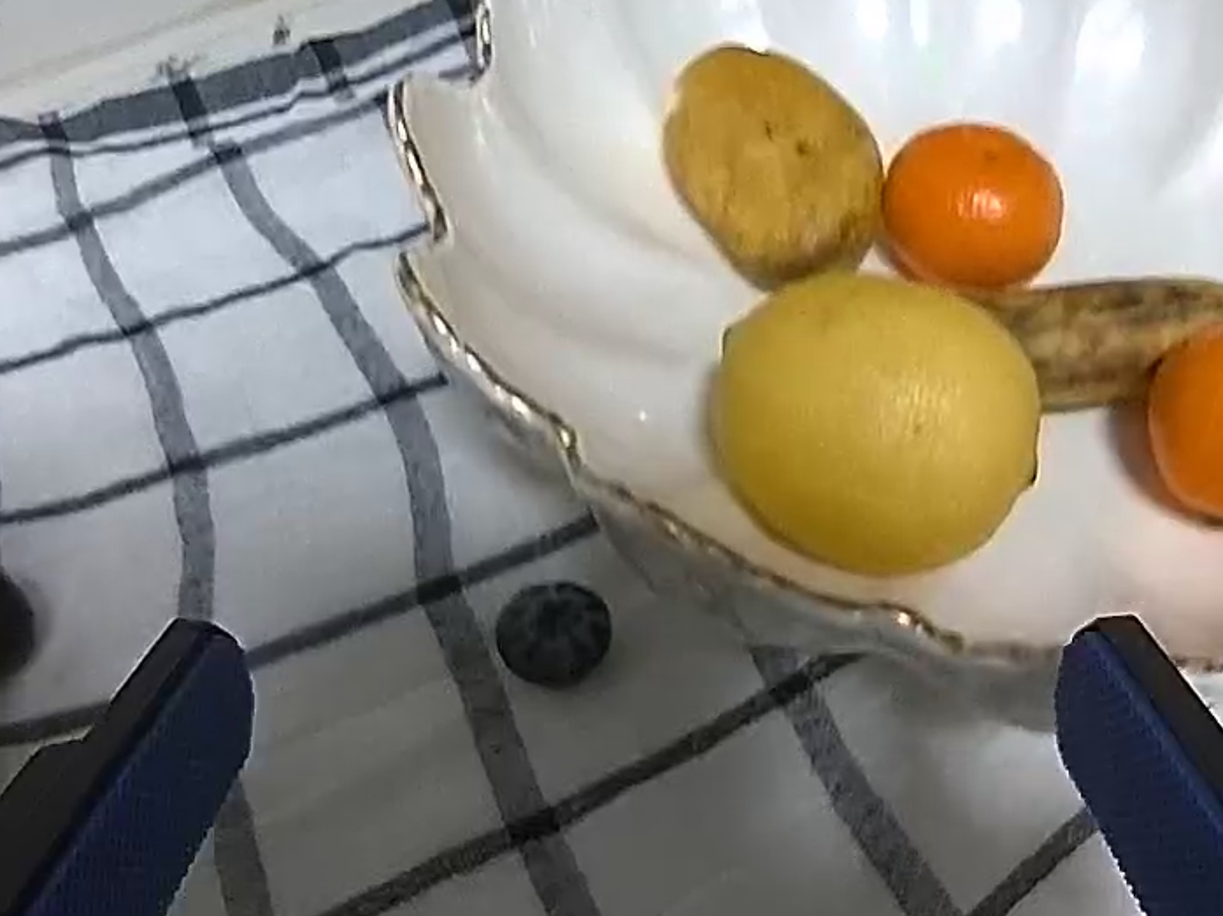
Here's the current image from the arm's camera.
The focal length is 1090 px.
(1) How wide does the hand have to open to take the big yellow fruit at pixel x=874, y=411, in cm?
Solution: 5.9 centimetres
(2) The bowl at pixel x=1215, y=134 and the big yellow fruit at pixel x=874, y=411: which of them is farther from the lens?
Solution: the bowl
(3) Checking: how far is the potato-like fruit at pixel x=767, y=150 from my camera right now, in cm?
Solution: 26.5 centimetres
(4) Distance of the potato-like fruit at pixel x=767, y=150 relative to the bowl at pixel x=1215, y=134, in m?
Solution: 0.151 metres
